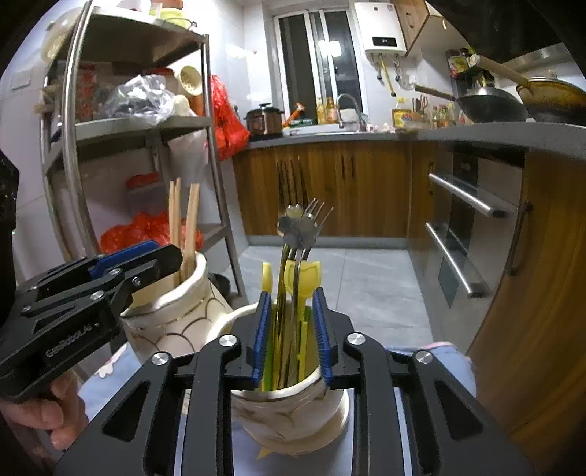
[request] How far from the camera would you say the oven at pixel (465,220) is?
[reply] 52.3 centimetres
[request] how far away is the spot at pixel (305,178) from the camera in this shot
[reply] 142.6 centimetres
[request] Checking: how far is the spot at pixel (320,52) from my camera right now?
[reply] 154.5 centimetres
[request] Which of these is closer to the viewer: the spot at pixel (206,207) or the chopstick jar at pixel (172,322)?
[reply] the chopstick jar at pixel (172,322)
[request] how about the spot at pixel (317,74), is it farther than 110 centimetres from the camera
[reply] yes
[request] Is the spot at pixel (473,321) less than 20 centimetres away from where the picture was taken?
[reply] no
